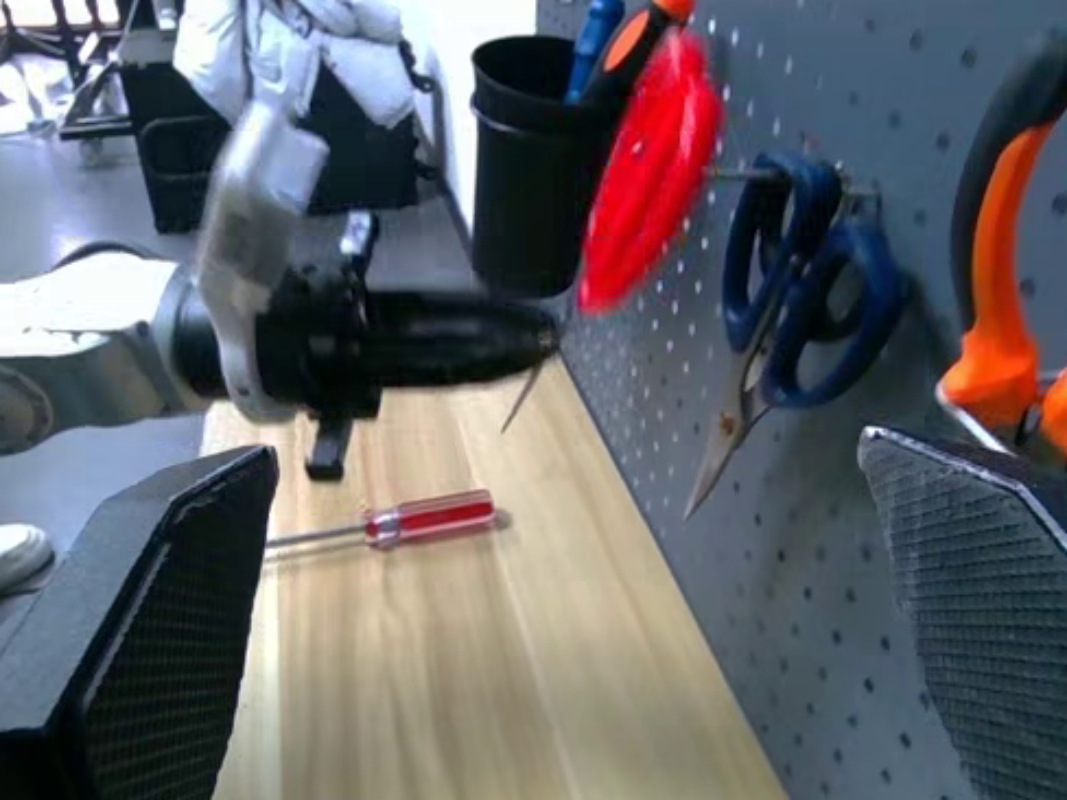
Prompt: How wide must the gripper open to fit around the handle located at (858, 245)? In cm, please.
Response: Approximately 3.6 centimeters

Prompt: The slim red-handled screwdriver located at (405, 521) or the handle located at (858, 245), which one's closer?
Response: The handle

